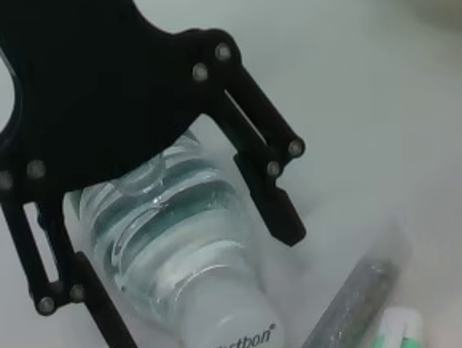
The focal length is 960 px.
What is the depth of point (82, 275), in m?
0.321
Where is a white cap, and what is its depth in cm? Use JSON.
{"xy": [228, 332], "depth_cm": 31.5}
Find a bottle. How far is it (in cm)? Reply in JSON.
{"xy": [169, 229], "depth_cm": 34.0}
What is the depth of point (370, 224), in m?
0.377
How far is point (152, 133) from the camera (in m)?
0.294
